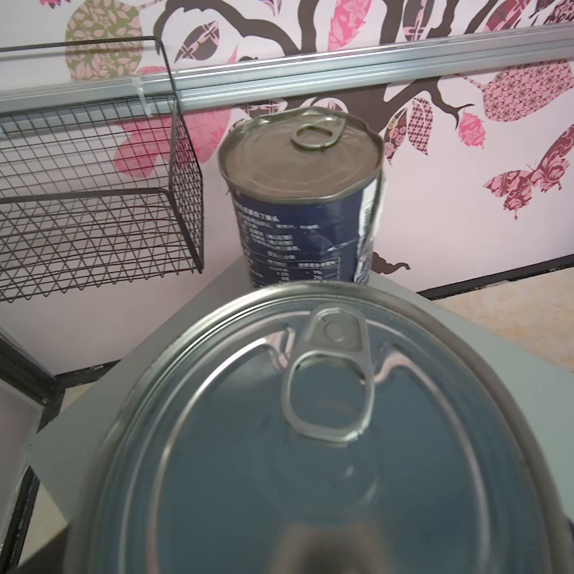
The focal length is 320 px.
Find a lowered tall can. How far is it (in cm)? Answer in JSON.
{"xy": [300, 160], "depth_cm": 13.9}
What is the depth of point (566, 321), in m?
0.617
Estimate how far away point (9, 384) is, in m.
0.522
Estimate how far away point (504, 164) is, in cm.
54.8
